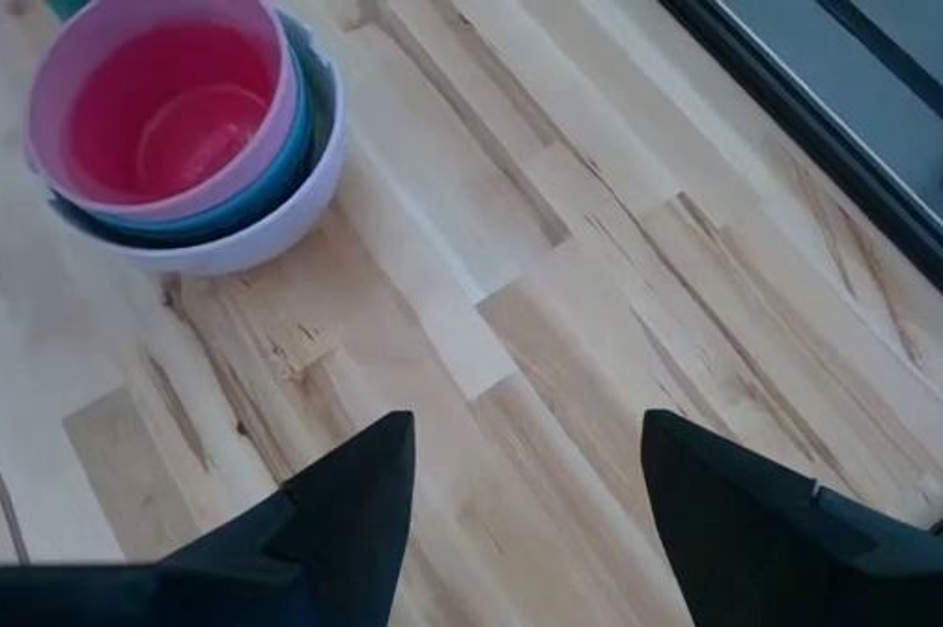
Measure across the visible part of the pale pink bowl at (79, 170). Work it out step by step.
Actual span ≈ 14.8 cm
Edges: (28, 111), (294, 111)
Apparent span = 294 − 28 = 266 px
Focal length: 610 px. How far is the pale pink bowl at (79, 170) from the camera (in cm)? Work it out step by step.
Depth = focal length × actual span ÷ apparent span = 610 × 14.8 ÷ 266 = 33.9 cm
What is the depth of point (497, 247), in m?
0.423
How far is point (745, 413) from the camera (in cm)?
39.0
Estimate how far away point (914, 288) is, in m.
0.418
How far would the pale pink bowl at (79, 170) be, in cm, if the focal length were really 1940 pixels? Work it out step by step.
Depth = focal length × actual span ÷ apparent span = 1940 × 14.8 ÷ 266 = 107.9 cm
